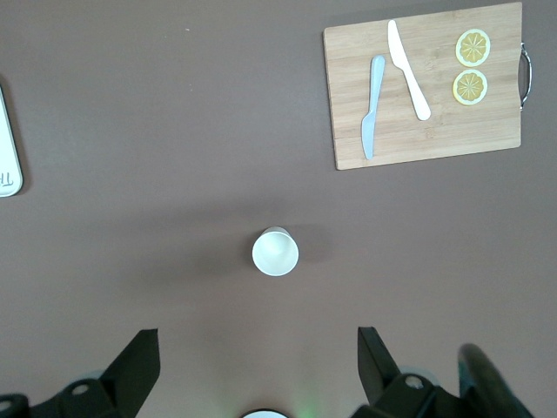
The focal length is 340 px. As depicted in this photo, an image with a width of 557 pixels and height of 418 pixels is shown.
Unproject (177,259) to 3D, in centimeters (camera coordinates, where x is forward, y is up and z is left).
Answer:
(64.5, -9.5, 19.8)

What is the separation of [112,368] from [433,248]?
2.081 feet

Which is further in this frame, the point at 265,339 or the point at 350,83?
the point at 265,339

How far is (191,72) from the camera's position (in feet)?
1.913

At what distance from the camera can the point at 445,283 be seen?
2.152 feet

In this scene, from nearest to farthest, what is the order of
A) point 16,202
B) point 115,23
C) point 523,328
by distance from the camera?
point 115,23 < point 16,202 < point 523,328

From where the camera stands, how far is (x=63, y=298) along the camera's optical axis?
2.161ft

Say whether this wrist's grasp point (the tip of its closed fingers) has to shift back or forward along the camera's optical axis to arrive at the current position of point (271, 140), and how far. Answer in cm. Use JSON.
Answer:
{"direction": "forward", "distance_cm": 44.1}

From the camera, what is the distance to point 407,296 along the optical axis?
2.167 feet

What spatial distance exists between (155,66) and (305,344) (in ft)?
1.947

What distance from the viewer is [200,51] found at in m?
0.577

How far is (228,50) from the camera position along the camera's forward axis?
576mm

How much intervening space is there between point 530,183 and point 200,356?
0.720 metres

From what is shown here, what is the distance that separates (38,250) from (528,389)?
1031 mm

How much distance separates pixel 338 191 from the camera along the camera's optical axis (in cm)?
62.2

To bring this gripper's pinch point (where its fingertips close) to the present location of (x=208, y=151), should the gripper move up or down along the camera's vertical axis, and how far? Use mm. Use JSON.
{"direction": "up", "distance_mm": 167}

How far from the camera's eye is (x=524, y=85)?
58.8 centimetres

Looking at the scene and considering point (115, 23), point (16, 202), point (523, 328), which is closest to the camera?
point (115, 23)

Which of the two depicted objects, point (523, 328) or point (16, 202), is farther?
point (523, 328)

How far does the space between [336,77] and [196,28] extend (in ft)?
0.830

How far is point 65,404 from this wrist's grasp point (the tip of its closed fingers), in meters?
0.084

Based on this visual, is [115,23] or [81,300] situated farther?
[81,300]

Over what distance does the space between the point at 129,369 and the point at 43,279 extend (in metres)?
0.677

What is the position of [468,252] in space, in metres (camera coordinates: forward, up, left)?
(0.644, -0.080, -0.362)

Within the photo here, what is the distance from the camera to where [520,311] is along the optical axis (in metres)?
0.668

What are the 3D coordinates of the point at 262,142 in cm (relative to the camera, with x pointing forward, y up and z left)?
(60.5, 12.2, 3.3)

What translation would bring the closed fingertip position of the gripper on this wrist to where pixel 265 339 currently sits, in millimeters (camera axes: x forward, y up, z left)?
(512, -199, 19)
